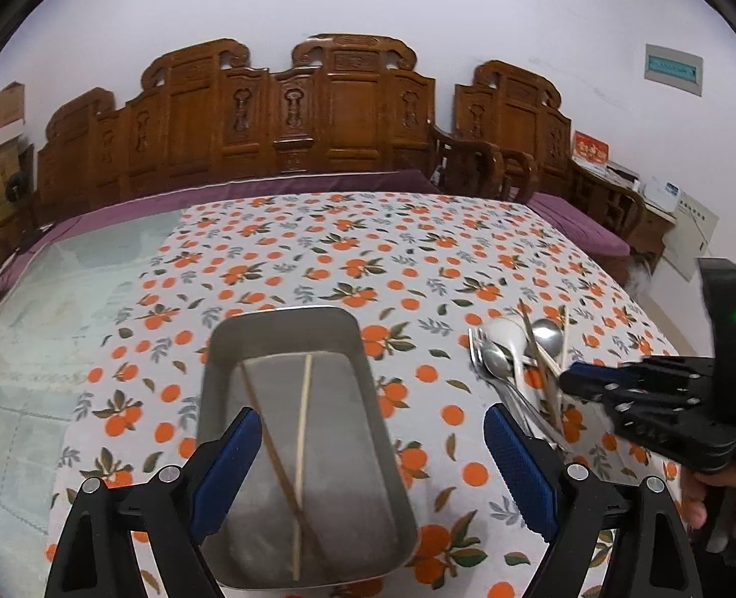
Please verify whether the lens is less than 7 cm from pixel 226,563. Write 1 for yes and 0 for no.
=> 0
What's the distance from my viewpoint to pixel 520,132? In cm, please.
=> 124.1
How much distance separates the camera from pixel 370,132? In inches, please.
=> 46.3
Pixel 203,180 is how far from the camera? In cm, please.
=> 112.0
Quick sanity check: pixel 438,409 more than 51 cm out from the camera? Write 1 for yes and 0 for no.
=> 0
